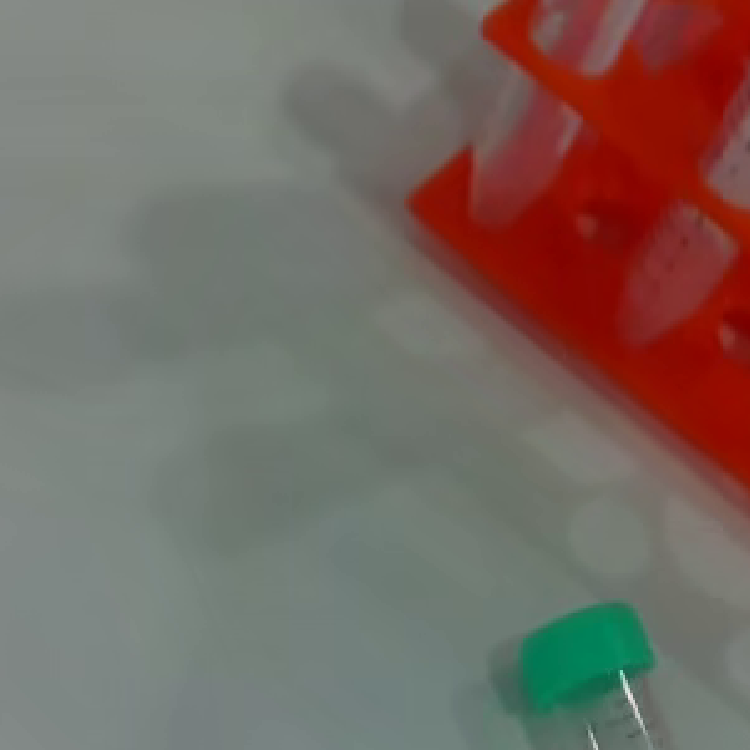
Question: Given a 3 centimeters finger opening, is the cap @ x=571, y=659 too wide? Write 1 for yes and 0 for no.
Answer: 0

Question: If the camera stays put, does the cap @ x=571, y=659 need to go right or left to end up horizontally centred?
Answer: Left.

